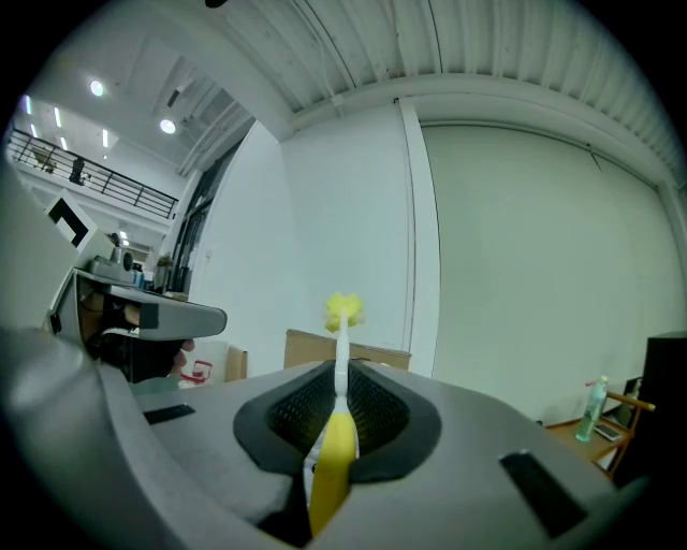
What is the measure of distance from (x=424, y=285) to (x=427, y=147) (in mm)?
1118

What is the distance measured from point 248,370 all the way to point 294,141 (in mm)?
2009

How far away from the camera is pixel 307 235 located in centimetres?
91.4

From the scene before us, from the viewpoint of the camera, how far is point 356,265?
75.4 centimetres

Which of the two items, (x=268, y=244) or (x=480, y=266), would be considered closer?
(x=480, y=266)

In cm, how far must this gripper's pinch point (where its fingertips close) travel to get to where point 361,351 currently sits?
57.9

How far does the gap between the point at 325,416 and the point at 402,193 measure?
89.9cm

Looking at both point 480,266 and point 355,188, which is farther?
point 355,188

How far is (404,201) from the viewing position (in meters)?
0.73

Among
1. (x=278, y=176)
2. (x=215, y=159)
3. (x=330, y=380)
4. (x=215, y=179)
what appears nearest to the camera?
(x=330, y=380)

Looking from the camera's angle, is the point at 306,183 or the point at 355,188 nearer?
the point at 355,188

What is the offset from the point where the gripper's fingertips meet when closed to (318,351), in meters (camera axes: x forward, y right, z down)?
(0.602, -0.111, 0.285)

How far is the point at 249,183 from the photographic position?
1404 mm

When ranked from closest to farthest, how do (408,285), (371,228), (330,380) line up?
(330,380) → (408,285) → (371,228)

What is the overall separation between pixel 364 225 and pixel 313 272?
1.173 ft

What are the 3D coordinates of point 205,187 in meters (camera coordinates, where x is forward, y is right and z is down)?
(2.900, -3.364, -2.242)

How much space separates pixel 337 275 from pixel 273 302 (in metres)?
0.44

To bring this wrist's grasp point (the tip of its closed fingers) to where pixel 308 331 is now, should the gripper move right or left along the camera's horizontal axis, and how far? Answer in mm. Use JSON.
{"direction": "left", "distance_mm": 168}

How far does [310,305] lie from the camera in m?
0.80

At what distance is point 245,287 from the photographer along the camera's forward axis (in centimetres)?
105.6

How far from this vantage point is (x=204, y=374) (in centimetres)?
80.0

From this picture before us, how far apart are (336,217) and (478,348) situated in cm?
100.0

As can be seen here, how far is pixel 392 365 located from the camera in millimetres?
563

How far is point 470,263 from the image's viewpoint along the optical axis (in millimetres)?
709

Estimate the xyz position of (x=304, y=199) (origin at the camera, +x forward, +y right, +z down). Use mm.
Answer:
(998, -263, -536)

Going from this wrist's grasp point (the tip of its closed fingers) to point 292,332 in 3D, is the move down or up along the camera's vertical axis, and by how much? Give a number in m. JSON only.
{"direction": "down", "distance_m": 0.224}

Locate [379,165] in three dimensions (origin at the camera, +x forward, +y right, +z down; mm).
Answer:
(834, 214, -676)
